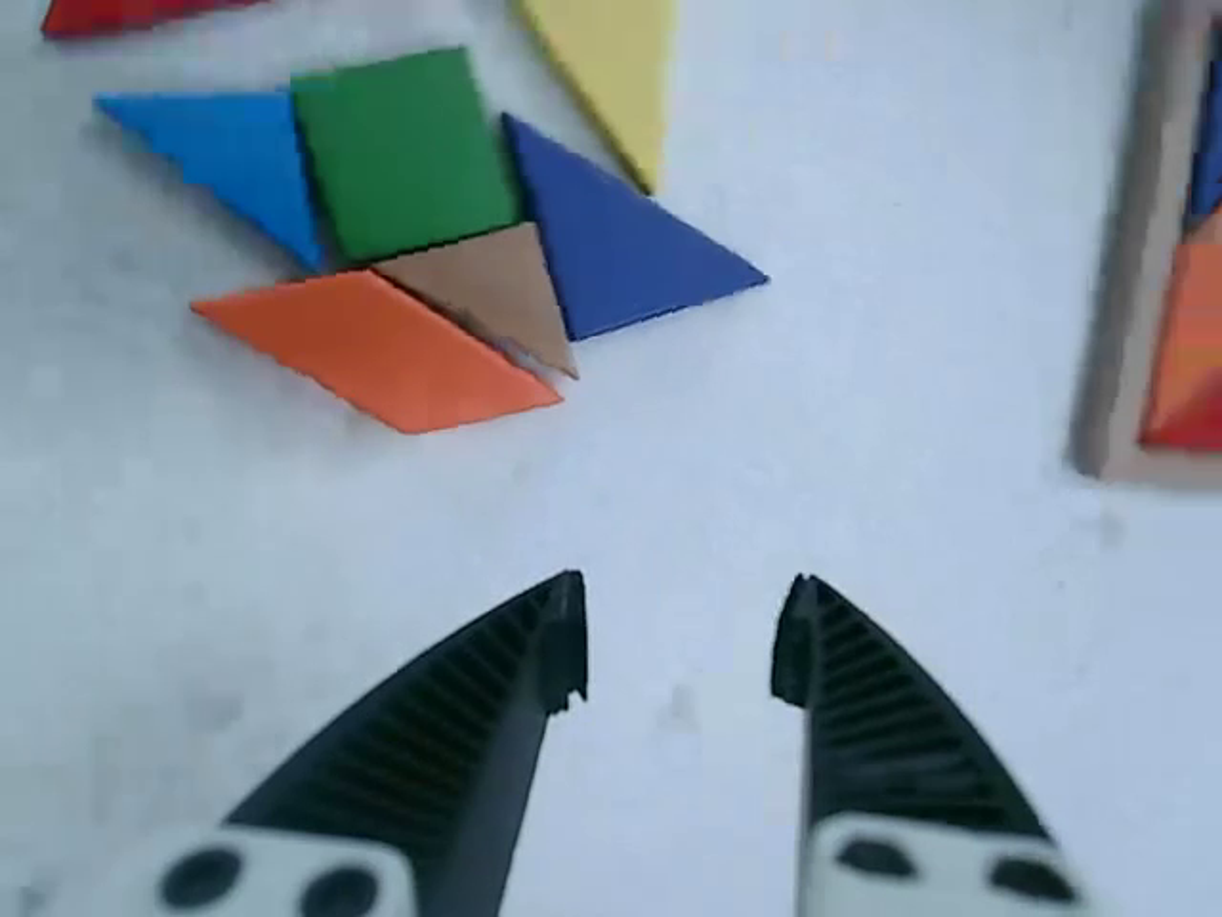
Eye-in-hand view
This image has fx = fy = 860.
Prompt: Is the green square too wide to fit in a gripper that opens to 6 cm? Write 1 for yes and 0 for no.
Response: 0

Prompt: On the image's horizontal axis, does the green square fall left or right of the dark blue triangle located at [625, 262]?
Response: Left.

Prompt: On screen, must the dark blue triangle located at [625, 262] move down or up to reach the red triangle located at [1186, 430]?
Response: Down.

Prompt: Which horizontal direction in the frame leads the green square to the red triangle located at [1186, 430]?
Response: Right.

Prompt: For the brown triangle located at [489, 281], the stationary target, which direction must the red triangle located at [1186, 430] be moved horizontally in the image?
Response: Left.

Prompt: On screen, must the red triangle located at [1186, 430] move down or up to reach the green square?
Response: Up.

